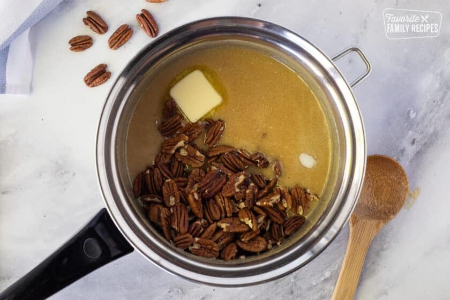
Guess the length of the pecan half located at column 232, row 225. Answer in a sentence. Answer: A ruler laid along the pecan half located at column 232, row 225 would read about 3.0 cm.
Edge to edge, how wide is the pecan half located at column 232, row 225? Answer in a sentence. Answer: Edge to edge, the pecan half located at column 232, row 225 spans 1.4 cm.
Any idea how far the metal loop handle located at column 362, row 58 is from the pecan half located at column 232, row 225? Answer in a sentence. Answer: A straight line from the metal loop handle located at column 362, row 58 to the pecan half located at column 232, row 225 would be 19.1 cm long.
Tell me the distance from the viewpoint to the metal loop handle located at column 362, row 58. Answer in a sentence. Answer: Along the camera's viewing axis, the metal loop handle located at column 362, row 58 is 57.8 cm out.
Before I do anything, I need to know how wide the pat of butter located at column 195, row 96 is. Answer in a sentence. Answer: The pat of butter located at column 195, row 96 has a width of 3.6 cm.
